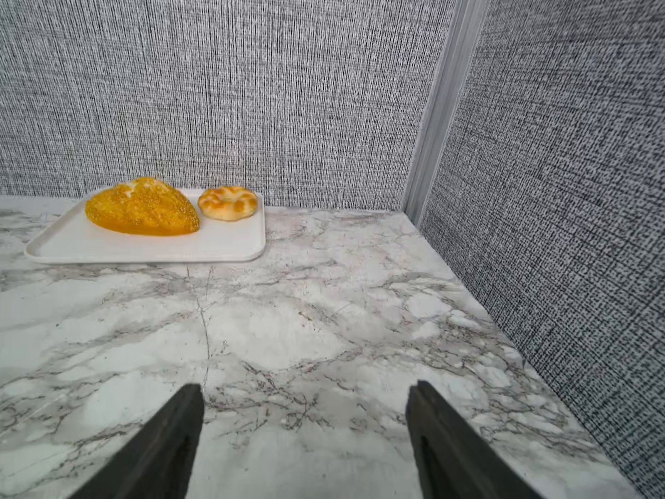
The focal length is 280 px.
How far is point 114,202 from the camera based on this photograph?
37.6 centimetres

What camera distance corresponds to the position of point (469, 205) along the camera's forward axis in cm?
47.4

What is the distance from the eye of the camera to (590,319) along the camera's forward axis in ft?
1.00

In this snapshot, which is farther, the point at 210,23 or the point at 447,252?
the point at 447,252

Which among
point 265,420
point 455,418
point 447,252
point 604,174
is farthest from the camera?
point 447,252

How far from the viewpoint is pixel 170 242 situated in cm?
39.2

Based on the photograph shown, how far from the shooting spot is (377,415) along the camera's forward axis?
0.24 m

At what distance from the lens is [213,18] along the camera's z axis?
16.05 inches

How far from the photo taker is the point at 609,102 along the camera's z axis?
29.8cm

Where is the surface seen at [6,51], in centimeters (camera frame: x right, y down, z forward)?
(-50.0, -28.2, 37.0)

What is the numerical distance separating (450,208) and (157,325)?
47.9 cm

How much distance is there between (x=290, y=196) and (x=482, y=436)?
44.6 cm

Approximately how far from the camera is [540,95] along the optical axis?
36.4cm

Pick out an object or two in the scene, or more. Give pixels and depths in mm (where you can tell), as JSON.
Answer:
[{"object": "loaf", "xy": [144, 207], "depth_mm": 381}, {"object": "ring bun", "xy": [227, 203]}, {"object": "white tray", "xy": [133, 255], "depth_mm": 357}]

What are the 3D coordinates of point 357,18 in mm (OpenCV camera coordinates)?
(37, -346, 445)

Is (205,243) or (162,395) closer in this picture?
(162,395)

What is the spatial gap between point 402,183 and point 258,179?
0.949ft

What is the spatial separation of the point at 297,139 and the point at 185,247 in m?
0.27
